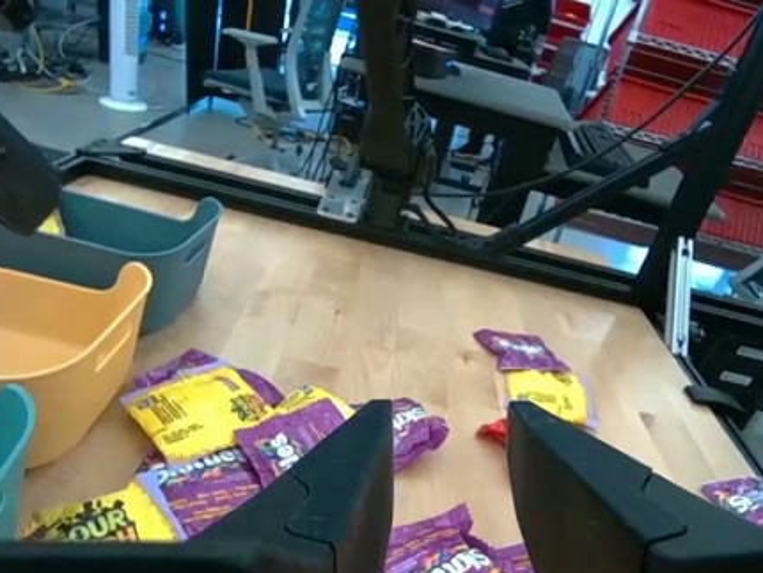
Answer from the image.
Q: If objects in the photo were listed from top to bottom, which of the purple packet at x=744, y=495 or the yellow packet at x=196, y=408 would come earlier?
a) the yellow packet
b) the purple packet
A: a) the yellow packet
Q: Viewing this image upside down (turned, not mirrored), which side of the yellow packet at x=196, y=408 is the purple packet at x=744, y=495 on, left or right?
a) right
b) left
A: b) left
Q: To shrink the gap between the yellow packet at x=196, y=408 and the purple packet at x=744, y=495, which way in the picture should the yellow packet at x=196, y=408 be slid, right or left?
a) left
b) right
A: b) right
